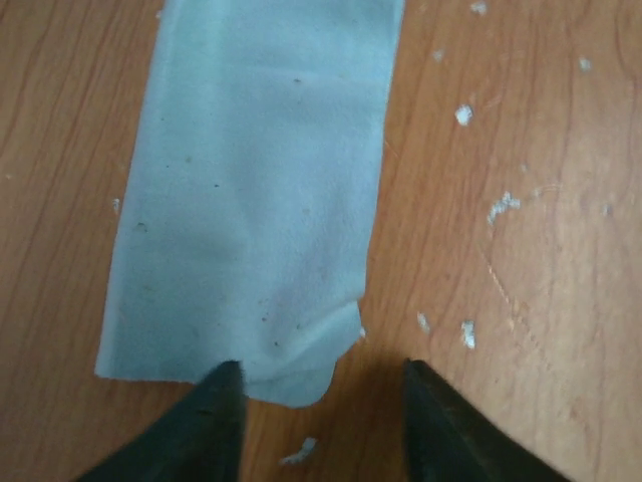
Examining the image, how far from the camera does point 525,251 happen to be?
3.89 inches

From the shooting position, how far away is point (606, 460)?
0.09 meters

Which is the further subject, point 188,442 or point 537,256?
point 537,256

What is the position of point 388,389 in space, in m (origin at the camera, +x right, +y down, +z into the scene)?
(0.018, 0.037, 0.098)

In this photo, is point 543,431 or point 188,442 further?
point 543,431

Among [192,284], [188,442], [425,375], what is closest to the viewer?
[188,442]

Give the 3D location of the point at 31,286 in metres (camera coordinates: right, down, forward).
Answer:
(-0.081, 0.013, 0.109)

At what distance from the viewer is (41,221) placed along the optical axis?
0.364 ft

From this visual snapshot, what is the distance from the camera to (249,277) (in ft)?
0.34

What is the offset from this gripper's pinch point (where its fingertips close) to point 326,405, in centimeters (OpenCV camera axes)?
(0.1, 0.6, 0.4)

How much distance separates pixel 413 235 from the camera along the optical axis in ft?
0.33

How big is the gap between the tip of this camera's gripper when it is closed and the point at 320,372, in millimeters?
5

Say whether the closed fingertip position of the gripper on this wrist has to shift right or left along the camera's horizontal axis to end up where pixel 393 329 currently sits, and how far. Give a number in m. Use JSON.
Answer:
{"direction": "right", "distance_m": 0.018}

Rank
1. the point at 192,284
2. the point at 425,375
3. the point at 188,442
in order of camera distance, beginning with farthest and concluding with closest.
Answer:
the point at 192,284 > the point at 425,375 > the point at 188,442

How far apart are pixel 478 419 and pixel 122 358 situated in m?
0.09

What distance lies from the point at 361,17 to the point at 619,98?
0.07 m

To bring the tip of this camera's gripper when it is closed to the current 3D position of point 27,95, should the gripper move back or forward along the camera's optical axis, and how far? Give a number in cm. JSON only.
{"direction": "forward", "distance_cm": 2.0}

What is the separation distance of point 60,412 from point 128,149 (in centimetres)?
7.4

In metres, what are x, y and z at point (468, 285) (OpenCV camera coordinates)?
(0.038, 0.011, 0.099)

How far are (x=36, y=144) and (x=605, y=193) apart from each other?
15.7 centimetres

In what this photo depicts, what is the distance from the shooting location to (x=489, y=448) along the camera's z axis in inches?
2.22

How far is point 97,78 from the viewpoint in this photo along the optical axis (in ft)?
0.37

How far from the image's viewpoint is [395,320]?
100 mm

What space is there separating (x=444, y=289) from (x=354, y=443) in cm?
4.5

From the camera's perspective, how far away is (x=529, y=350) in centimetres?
9.6

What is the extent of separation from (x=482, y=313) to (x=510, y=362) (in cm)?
1.3
